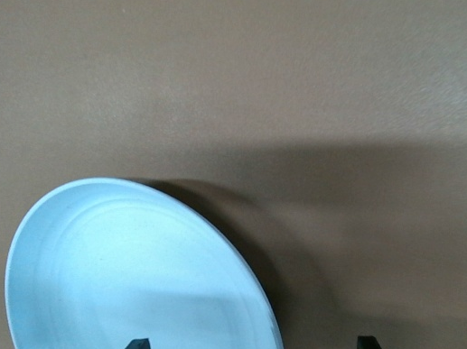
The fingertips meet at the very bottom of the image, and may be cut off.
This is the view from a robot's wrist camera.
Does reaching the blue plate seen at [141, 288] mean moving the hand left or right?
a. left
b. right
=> a
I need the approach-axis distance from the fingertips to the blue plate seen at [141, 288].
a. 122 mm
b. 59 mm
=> b
